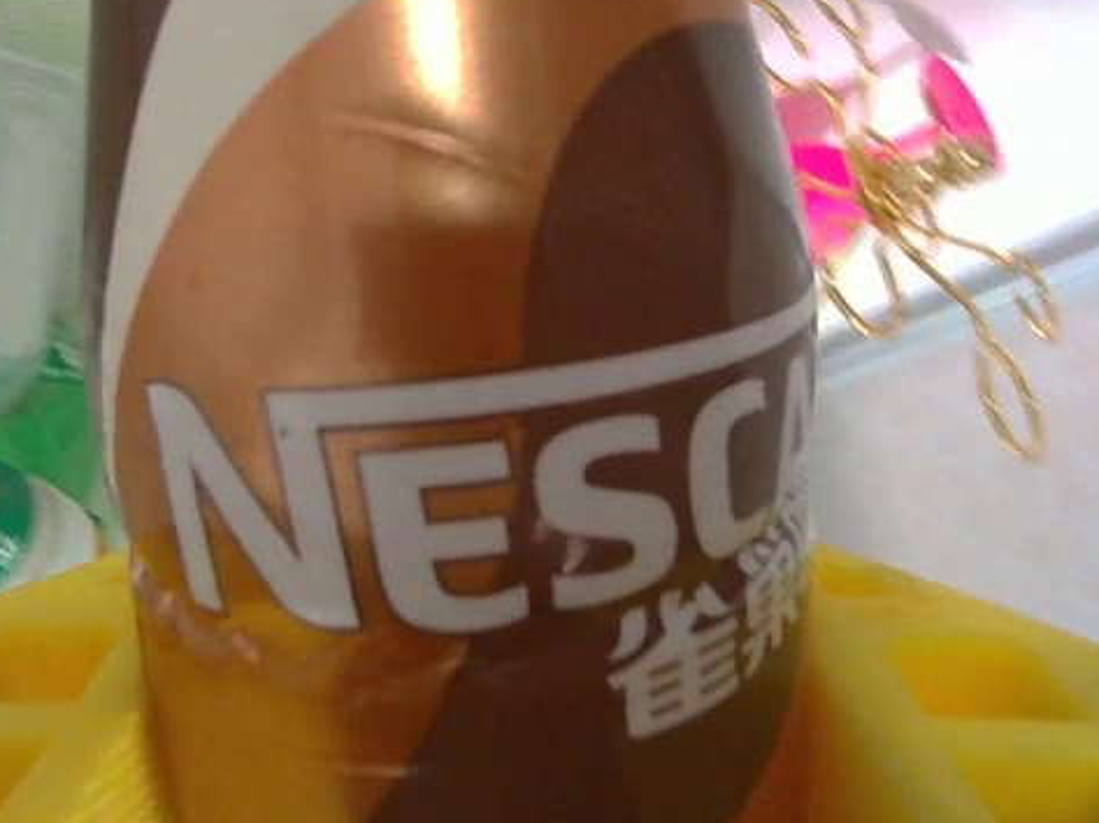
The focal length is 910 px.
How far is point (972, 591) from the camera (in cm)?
73.4
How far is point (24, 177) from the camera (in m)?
0.259
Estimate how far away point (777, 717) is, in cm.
6.8
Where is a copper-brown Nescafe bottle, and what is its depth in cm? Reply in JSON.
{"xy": [454, 273], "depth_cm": 5.7}
